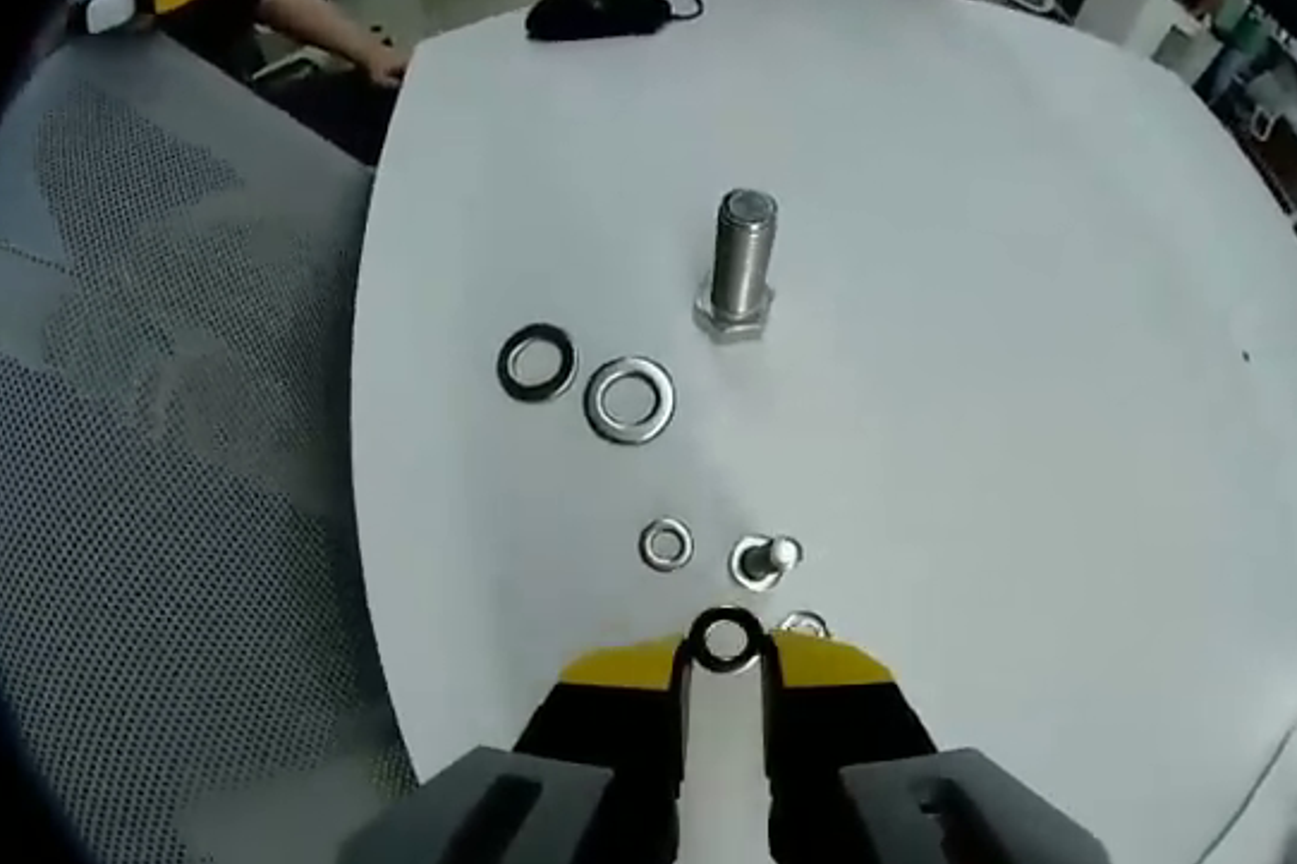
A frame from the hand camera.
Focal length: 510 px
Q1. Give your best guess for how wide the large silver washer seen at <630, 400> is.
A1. 3.7 cm

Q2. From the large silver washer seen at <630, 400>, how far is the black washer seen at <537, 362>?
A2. 4.5 cm

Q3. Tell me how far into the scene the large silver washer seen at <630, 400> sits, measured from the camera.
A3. 20.3 cm

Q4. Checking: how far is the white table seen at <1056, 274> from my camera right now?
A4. 23.8 cm

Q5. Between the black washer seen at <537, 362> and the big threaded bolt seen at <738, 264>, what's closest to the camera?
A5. the big threaded bolt

